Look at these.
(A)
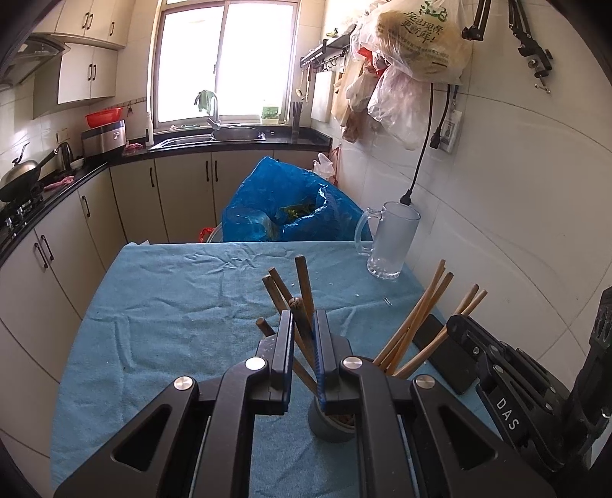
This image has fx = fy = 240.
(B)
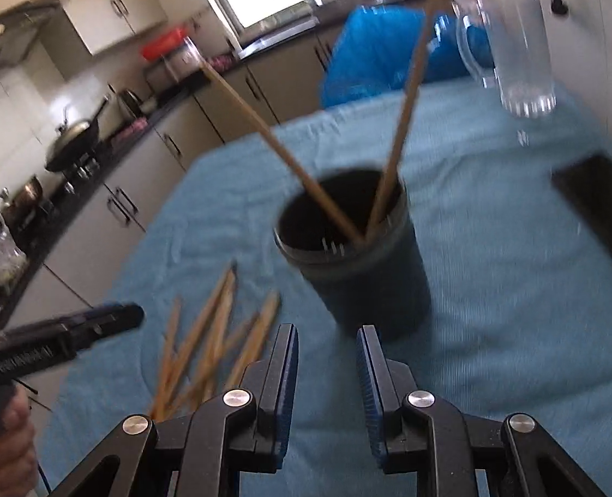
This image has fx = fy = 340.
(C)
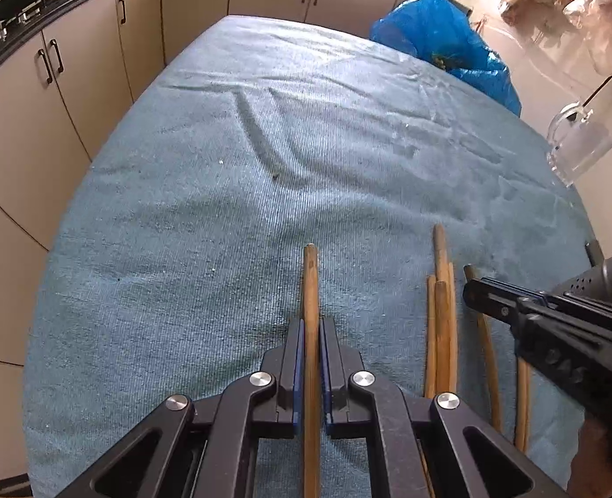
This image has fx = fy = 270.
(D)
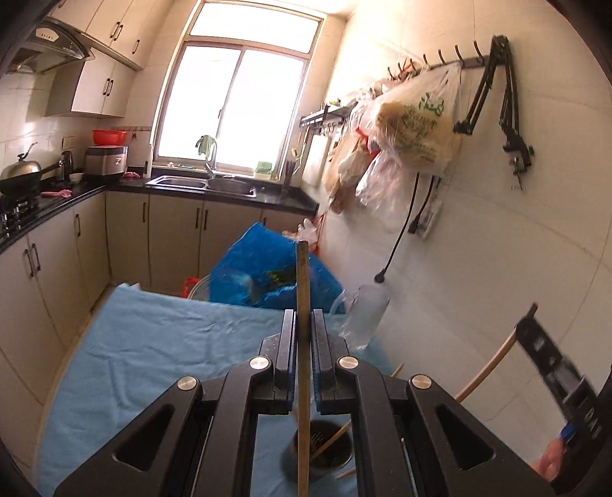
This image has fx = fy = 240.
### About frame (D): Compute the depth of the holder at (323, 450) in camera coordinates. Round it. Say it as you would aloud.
nine inches

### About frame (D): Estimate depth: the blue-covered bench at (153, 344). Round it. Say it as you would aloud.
fifteen inches

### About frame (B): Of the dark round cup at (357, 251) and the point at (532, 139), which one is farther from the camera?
the point at (532, 139)

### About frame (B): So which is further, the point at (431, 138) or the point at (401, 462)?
the point at (431, 138)

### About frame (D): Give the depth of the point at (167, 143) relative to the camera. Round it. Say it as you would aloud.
sixty-three inches

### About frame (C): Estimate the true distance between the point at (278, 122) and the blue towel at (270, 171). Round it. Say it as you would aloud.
two inches

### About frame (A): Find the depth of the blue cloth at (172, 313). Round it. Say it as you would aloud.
fourteen inches

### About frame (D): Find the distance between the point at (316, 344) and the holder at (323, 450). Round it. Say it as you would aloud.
eleven inches

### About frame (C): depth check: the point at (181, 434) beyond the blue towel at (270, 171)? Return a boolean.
false

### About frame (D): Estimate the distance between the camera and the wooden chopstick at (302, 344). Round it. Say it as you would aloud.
four inches

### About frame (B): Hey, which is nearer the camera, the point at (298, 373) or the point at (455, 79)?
the point at (298, 373)

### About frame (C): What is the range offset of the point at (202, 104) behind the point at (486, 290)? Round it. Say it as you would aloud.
two inches

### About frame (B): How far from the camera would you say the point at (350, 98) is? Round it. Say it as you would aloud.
twenty-eight inches

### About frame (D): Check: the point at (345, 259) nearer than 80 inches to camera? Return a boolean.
true

